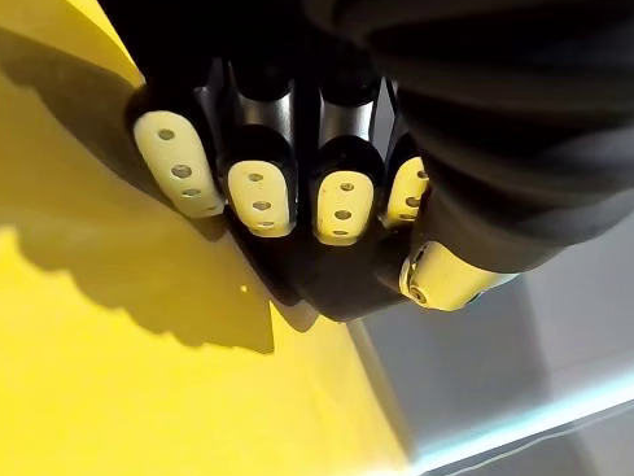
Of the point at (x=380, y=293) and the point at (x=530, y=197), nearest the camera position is the point at (x=530, y=197).
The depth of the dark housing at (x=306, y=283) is 135 mm.
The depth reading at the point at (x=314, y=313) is 165 mm.
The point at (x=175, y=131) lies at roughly 80 mm from the camera.
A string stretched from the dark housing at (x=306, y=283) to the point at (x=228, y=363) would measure 51 mm.
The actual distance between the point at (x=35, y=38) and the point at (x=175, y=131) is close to 48 mm.
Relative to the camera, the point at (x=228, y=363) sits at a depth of 88 mm.
